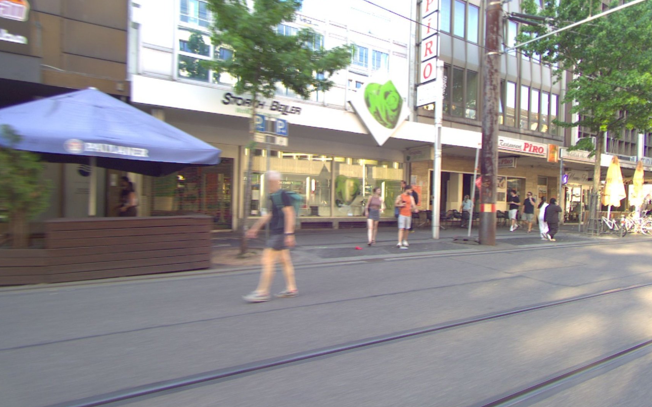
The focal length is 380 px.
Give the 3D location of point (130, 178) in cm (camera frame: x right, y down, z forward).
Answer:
(-536, -65, 1048)

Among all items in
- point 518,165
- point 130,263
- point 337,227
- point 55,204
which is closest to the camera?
point 130,263

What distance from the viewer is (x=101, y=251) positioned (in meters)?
6.35

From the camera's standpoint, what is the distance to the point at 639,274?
25.9 ft

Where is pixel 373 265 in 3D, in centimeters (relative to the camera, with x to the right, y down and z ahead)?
(101, 124, 790)

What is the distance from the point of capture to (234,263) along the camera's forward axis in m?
7.53

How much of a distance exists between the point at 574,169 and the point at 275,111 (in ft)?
70.9

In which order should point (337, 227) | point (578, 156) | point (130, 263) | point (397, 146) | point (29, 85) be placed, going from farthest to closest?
point (578, 156) > point (397, 146) > point (337, 227) > point (29, 85) > point (130, 263)

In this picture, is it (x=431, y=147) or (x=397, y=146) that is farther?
(x=397, y=146)

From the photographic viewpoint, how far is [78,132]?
20.6 feet

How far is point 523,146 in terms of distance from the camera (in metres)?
16.1

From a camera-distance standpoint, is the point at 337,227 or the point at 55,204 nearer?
the point at 55,204

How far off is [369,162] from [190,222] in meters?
10.8

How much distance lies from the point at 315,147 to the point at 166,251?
332 inches

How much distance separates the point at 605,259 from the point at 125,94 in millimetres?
12594

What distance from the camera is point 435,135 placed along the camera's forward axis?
13.0 metres

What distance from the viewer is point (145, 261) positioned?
6752mm

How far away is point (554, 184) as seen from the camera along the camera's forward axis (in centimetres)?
2223

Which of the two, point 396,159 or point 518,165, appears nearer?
point 396,159

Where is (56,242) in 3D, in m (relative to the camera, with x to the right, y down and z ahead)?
(-4.22, 0.59, 6.00)

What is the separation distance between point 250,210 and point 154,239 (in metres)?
6.43

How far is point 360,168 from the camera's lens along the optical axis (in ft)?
54.2

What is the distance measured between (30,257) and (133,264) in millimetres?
1414
